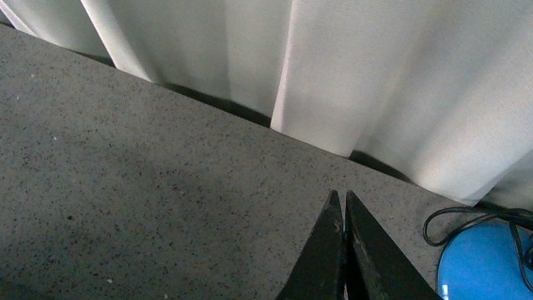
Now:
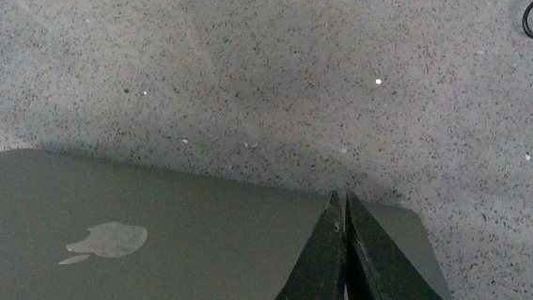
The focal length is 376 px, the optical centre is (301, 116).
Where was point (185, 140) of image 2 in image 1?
[110, 280]
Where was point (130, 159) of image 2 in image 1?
[50, 290]
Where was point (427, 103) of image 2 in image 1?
hidden
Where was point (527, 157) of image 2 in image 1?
out of view
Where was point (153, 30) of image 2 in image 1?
[113, 163]
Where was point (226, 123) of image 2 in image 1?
[153, 270]
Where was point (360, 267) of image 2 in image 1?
on the gripper
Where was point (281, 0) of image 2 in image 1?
[232, 161]
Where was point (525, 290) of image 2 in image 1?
out of view
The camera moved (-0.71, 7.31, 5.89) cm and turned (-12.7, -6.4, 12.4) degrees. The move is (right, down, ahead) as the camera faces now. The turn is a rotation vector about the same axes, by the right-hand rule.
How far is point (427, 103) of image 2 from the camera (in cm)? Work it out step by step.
Same point in image 1: hidden, so can't triangulate
Depth by eye ~ 29.0 cm
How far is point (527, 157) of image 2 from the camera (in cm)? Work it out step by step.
Same point in image 1: out of view, so can't triangulate
Depth by eye ~ 27.0 cm
